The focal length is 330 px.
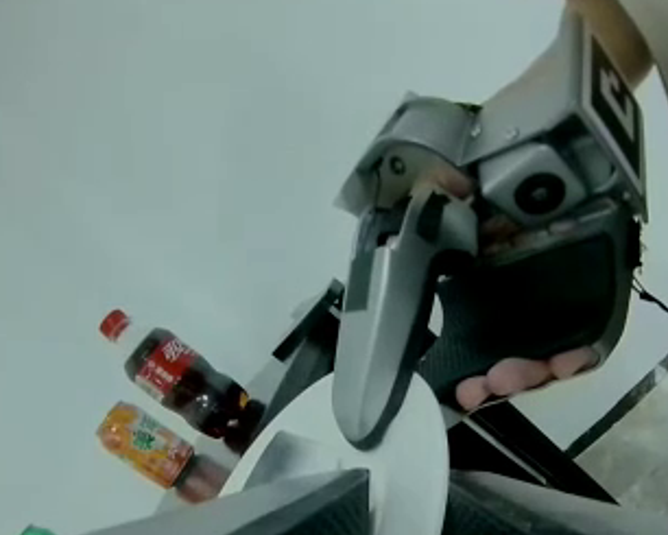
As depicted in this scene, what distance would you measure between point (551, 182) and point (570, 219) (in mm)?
22

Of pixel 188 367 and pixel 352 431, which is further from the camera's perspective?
pixel 188 367

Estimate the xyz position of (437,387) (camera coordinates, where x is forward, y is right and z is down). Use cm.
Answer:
(12.3, 4.1, 4.9)

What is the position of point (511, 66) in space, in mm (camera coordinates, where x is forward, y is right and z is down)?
(614, 368, -458)

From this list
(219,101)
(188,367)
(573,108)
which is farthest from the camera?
(219,101)

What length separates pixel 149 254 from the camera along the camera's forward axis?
0.725 m

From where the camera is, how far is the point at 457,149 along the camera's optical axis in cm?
12.6

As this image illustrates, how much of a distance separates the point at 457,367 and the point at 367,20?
0.754 meters

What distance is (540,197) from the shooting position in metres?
0.103

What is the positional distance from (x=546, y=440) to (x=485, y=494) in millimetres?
428

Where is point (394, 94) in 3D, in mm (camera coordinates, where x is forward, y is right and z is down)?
(649, 113, -361)

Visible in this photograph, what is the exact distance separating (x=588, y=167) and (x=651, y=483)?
1141mm

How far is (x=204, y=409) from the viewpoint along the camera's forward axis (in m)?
0.293

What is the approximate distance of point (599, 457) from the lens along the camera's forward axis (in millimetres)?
748

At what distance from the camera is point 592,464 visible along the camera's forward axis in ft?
2.468

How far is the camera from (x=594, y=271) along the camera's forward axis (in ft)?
0.317

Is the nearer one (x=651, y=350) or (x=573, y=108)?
(x=573, y=108)

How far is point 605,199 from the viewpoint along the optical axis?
0.097 meters

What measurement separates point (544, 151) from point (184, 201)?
729mm

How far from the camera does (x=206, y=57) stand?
0.648m

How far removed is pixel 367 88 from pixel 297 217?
0.302 m

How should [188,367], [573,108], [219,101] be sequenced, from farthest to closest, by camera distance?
[219,101] → [188,367] → [573,108]
